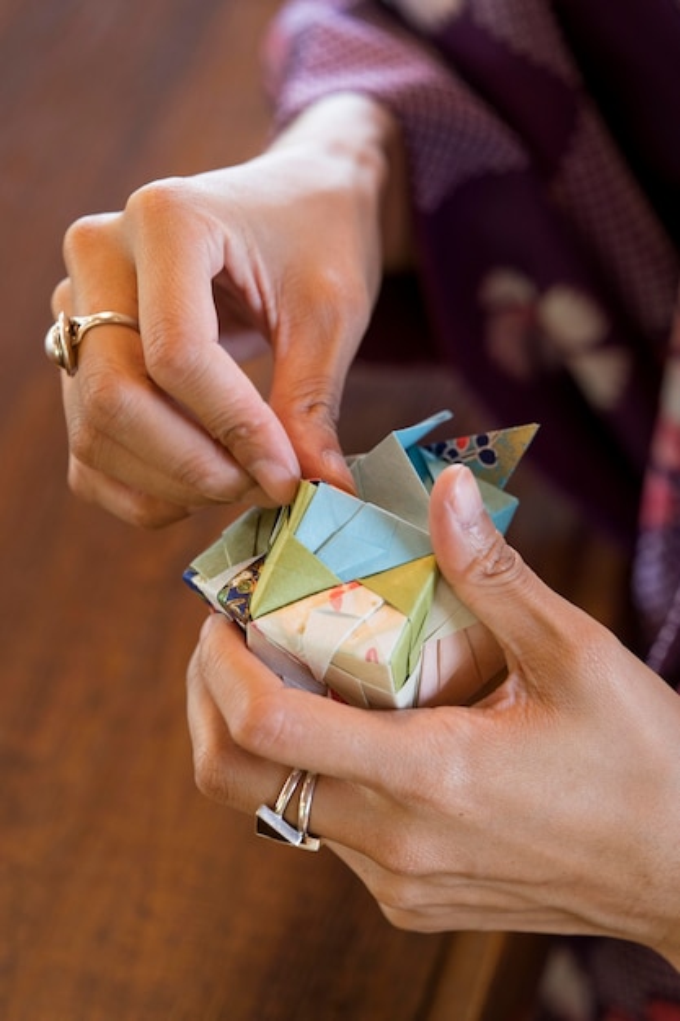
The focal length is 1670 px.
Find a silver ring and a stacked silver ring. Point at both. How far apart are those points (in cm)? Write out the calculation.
Silver ring: pixel (75, 333), depth ~ 41.6 cm
Stacked silver ring: pixel (304, 813), depth ~ 38.3 cm
Difference in the image plane ~ 12.7 cm
Depth difference = 41.6 - 38.3 = 3.3 cm
Straight-line distance = sqrt(difference in the image plane**2 + depth difference**2) = sqrt(12.7**2 + 3.3**2) = 13.1 cm
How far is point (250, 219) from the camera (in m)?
0.429
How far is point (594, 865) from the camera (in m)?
0.388
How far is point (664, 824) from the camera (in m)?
0.386
